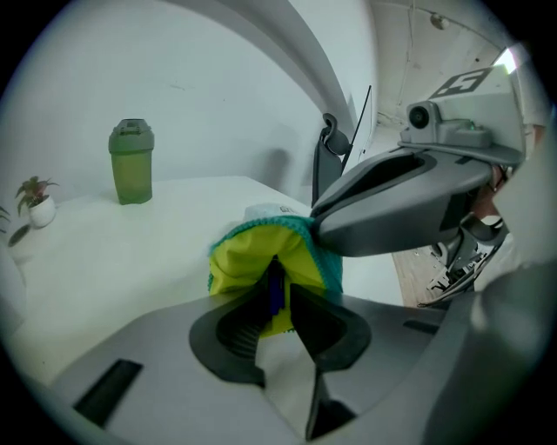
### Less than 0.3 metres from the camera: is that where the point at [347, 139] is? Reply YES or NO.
NO

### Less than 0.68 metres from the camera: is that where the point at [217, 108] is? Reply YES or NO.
YES

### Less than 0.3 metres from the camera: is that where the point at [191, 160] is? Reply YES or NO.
NO

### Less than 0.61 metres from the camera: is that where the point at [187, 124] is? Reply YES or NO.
YES

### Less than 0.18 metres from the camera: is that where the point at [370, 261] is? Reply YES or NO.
NO

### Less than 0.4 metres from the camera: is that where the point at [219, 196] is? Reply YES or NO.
YES

